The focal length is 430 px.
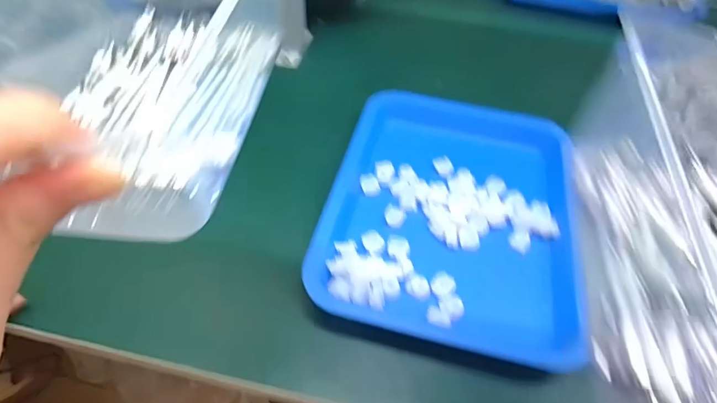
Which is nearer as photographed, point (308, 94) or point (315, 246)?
point (315, 246)

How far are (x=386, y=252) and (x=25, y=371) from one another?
950mm

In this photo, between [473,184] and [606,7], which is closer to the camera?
[473,184]

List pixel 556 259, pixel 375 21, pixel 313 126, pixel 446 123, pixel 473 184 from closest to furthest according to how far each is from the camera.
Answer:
pixel 556 259 → pixel 473 184 → pixel 446 123 → pixel 313 126 → pixel 375 21

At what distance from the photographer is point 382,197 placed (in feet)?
1.37

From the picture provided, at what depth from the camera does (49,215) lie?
0.336 feet

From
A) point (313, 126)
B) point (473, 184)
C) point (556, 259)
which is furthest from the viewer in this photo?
point (313, 126)

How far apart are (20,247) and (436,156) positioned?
1.290 feet

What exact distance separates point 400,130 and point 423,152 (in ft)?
0.12

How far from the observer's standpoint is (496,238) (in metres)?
0.38

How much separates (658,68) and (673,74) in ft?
0.08

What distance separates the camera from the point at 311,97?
609 millimetres

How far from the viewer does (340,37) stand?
646mm

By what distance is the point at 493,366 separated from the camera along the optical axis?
0.31m

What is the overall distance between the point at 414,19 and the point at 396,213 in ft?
1.27

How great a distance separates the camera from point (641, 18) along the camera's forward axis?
655mm

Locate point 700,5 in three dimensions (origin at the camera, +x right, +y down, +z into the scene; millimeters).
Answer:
(544, -311, 678)

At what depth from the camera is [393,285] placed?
1.156 feet

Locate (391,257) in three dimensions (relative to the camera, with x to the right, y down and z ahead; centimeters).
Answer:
(2.9, 4.9, 36.9)

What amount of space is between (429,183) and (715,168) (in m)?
0.28

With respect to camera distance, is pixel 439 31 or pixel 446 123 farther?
pixel 439 31

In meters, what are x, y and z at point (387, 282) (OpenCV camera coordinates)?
(0.024, 0.067, 0.352)

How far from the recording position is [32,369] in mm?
910
